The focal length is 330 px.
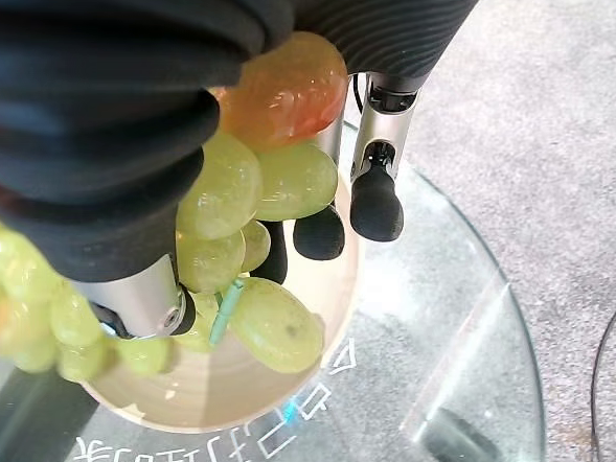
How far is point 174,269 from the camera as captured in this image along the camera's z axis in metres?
0.09

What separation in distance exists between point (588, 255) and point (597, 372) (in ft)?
0.64

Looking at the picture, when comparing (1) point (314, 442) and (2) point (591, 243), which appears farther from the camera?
(2) point (591, 243)

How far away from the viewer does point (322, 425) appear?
1.728ft

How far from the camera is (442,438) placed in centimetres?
51.9

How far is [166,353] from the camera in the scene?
0.15m

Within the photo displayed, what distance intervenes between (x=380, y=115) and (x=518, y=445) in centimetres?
60.7

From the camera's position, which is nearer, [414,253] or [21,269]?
[21,269]

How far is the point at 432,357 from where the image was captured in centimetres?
55.9

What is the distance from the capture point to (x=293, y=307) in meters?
0.12

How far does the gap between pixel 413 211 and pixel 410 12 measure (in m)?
0.58

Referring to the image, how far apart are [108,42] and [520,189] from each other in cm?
73.8

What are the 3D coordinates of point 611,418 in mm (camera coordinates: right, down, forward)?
(459, 286, 519)

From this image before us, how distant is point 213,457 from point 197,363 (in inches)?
2.67

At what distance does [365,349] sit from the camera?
56.4 cm

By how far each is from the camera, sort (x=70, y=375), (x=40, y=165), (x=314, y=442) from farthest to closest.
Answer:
(x=314, y=442) > (x=70, y=375) > (x=40, y=165)

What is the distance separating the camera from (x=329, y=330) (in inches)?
7.26

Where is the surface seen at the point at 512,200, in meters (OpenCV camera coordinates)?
(0.371, -0.054, 0.647)

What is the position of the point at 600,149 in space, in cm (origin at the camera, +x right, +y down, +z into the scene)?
(54.4, -14.9, 67.6)

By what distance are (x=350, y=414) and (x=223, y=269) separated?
0.52 meters

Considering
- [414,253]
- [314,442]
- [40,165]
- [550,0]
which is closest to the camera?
[40,165]

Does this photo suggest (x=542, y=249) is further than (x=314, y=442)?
Yes

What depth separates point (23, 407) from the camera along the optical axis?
18.3cm
